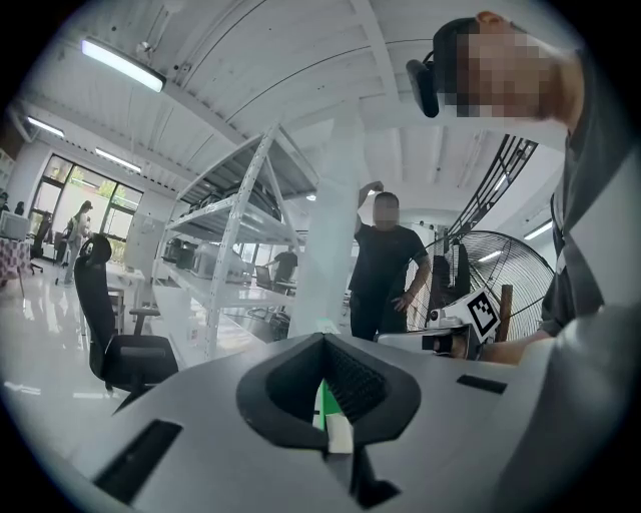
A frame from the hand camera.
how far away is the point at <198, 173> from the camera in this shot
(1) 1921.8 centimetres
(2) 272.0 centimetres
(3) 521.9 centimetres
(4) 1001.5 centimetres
(2) 272.0 centimetres
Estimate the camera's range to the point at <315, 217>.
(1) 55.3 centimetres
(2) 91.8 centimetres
(2) 91.8 centimetres
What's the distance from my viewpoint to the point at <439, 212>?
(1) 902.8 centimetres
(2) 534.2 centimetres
(2) 534.2 centimetres
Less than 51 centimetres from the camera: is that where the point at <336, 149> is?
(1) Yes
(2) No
(2) No
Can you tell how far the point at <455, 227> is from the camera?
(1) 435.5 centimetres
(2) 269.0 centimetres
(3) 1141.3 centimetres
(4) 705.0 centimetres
(1) 435.5 centimetres
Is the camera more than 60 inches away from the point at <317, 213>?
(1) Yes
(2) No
(2) No
